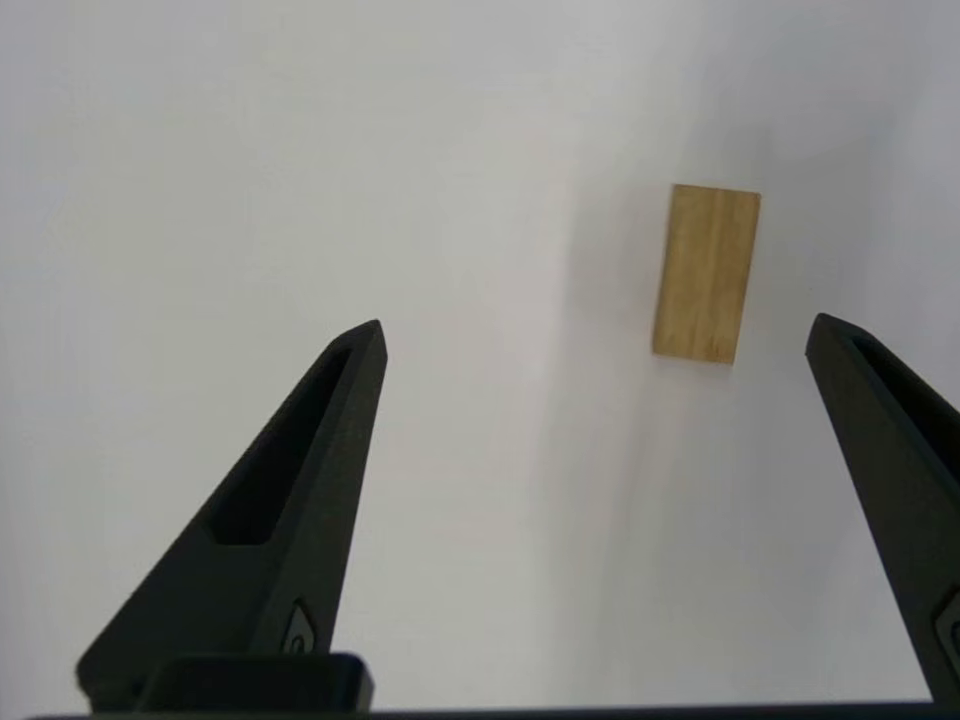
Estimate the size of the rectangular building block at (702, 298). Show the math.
Real span ≈ 5.7 cm
Opposite edges: (694, 359), (717, 189)
Span in pixels = √((717 - 694)² + (359 - 189)²) = 172 px
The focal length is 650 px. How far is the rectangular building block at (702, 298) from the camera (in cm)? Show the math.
Depth = focal length · real span / span in pixels = 650 · 5.7 / 172 = 21.5 cm
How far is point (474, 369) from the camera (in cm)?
27.3
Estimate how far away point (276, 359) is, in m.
0.287
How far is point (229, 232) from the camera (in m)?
0.276
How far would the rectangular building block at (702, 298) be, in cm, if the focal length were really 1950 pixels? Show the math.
Depth = focal length · real span / span in pixels = 1950 · 5.7 / 172 = 64.6 cm
